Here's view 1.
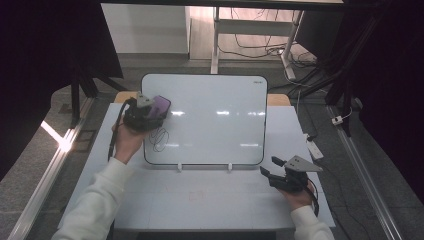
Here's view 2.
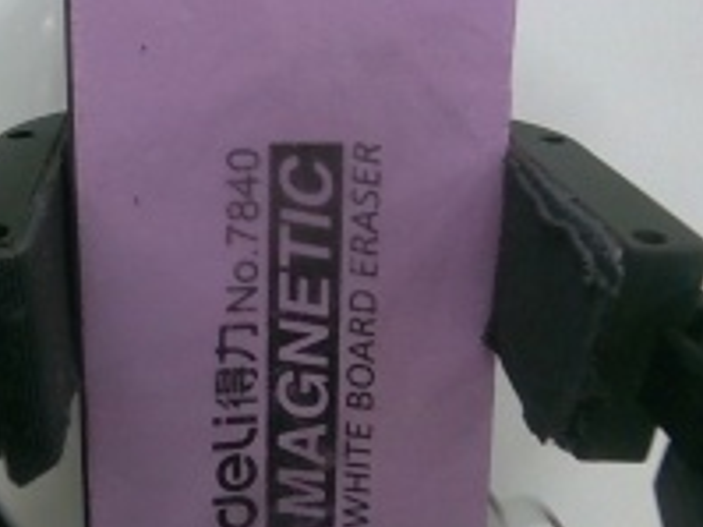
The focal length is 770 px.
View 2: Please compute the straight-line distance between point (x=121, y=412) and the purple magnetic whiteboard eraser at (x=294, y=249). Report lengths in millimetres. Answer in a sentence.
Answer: In the real scene, point (x=121, y=412) and the purple magnetic whiteboard eraser at (x=294, y=249) are separated by 30mm, point to point.
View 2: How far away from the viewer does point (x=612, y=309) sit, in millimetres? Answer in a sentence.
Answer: The camera sees point (x=612, y=309) at a depth of 83mm.
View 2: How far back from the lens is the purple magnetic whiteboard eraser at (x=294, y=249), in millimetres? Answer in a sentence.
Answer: The scene depth at the purple magnetic whiteboard eraser at (x=294, y=249) is 96mm.
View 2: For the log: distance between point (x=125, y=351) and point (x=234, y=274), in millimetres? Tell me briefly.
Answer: Straight-line distance, point (x=125, y=351) to point (x=234, y=274): 17mm.
